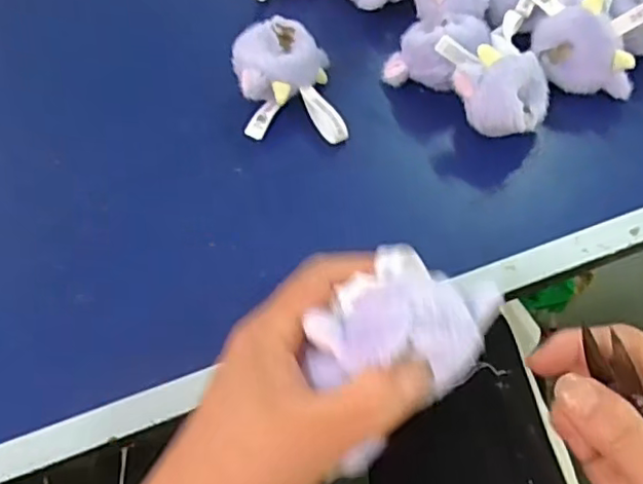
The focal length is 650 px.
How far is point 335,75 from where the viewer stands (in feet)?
1.48

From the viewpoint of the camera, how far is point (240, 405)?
0.852ft

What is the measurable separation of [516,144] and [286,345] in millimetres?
229

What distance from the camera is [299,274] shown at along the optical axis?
286 mm

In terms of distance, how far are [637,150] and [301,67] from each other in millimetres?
222

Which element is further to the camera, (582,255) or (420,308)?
(582,255)

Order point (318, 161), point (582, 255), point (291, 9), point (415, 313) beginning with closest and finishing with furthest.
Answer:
point (415, 313) < point (582, 255) < point (318, 161) < point (291, 9)

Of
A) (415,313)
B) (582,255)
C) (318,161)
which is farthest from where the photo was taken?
(318,161)

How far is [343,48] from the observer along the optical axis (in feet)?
1.52

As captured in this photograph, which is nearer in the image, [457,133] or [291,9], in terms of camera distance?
[457,133]

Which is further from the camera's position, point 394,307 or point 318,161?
point 318,161

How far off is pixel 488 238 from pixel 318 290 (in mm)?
163

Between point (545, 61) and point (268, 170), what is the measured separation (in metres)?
0.20

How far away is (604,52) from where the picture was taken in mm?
411

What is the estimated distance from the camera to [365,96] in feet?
1.45

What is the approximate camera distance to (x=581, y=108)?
43.1cm

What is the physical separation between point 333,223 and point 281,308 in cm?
13.7

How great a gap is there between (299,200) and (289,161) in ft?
0.09

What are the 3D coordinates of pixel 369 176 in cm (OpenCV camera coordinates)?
(3.1, -4.3, 42.2)

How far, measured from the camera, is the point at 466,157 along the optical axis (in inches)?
16.63

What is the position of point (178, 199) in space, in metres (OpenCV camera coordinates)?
(-0.089, -0.026, 0.406)

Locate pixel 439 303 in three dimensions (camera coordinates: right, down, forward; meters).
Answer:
(0.045, 0.024, 0.253)

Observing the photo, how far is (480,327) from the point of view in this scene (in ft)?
0.87
